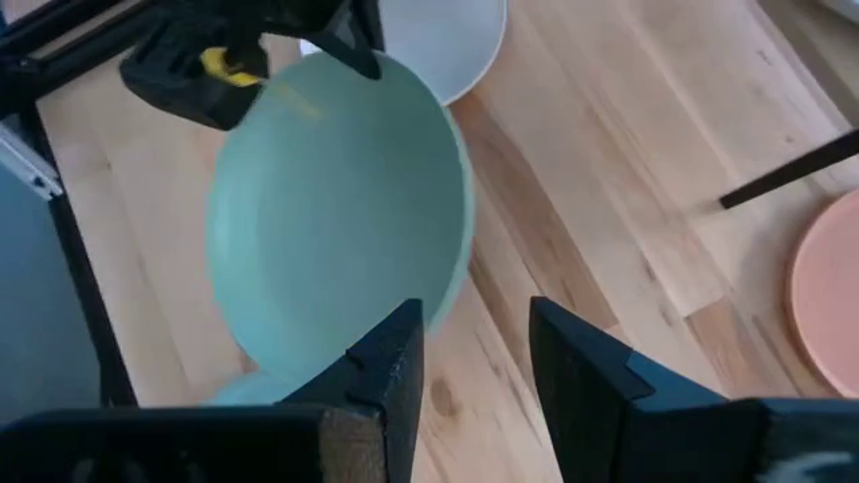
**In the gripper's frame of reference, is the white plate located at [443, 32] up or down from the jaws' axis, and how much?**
up: 9.5 centimeters

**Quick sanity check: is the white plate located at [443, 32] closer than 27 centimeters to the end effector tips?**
no

